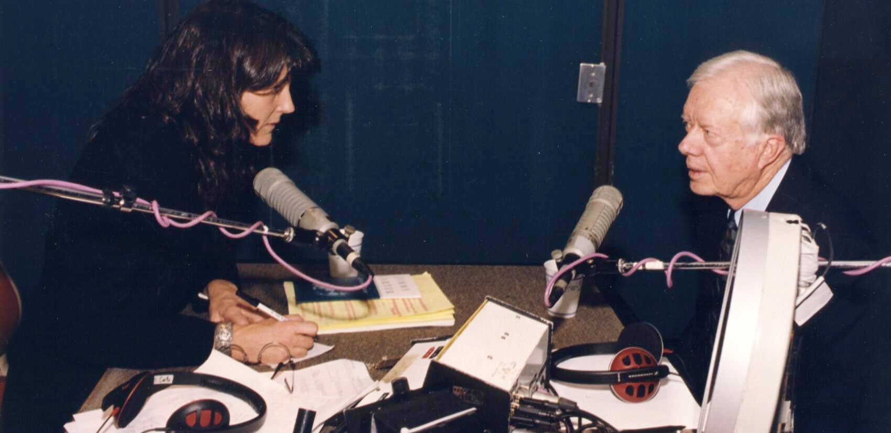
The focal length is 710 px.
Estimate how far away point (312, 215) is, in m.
1.456
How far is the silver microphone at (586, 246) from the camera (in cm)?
148.6
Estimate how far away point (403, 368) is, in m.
1.343
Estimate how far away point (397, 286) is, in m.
1.812
